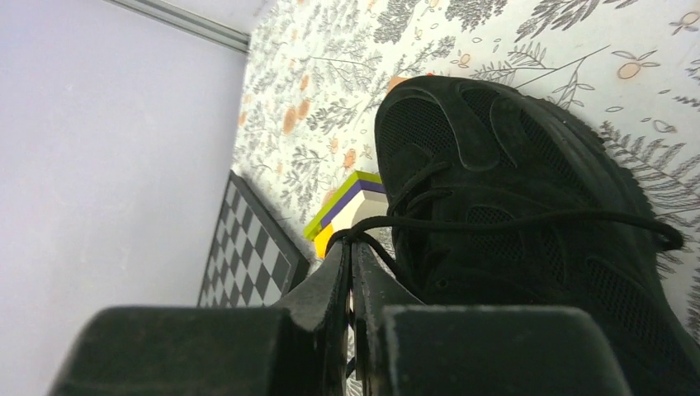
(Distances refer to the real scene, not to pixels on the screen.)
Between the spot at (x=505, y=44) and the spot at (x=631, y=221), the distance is 0.146 m.
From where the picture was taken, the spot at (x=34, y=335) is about 0.588 m away.
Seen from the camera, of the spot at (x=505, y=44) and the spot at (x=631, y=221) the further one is the spot at (x=505, y=44).
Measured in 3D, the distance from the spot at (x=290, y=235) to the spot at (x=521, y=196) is 0.328 m.
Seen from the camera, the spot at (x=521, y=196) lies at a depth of 0.154 m.
